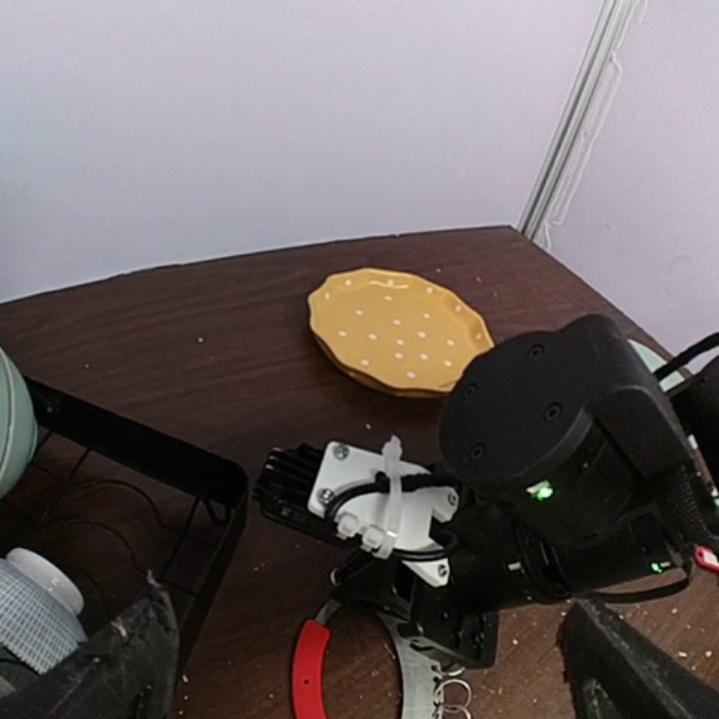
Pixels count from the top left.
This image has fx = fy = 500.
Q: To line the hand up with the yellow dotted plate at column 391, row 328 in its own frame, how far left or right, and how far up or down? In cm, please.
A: 1.9 cm to the right, 9.0 cm down.
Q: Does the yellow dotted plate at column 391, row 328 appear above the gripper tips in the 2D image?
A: Yes.
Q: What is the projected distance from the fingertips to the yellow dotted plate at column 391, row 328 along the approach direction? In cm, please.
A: Around 43.2 cm.
